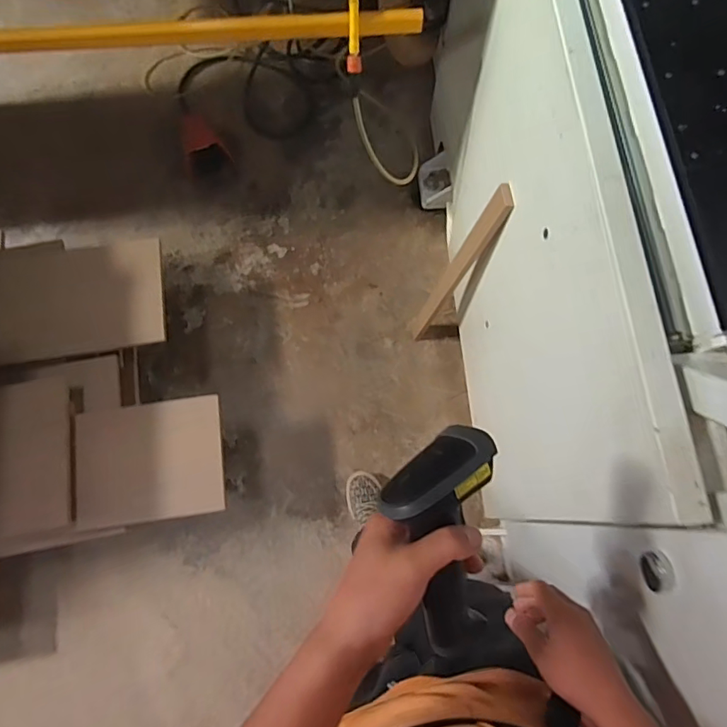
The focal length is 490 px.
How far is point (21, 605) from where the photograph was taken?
4.517ft

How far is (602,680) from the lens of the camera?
484 mm

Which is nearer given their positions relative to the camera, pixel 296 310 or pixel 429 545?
pixel 429 545

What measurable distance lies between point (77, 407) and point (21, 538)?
0.316 m

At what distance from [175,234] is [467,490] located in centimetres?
157.9

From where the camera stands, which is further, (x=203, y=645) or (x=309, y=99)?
(x=309, y=99)

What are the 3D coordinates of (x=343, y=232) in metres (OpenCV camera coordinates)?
(-0.069, -0.448, 1.685)

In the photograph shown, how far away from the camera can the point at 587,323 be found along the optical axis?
684 mm

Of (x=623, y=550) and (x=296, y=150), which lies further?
(x=296, y=150)

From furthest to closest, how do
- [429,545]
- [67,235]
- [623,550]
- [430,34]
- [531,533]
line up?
[67,235] → [430,34] → [531,533] → [623,550] → [429,545]

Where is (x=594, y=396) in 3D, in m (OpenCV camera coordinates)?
(0.314, 0.045, 0.674)

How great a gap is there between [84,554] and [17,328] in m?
0.649

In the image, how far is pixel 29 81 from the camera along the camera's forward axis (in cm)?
182.5

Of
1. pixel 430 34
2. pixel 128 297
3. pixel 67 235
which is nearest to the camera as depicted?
pixel 128 297

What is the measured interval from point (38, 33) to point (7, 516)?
1.007m

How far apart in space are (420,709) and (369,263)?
1318 millimetres

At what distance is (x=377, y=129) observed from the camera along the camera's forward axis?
5.899 ft

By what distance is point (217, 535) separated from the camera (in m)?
1.437

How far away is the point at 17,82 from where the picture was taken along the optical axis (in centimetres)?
182.3

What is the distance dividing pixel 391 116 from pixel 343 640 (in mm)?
1829

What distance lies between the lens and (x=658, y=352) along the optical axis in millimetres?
563

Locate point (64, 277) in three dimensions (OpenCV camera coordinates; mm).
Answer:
(-811, -233, 1340)

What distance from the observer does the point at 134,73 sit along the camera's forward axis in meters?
1.885
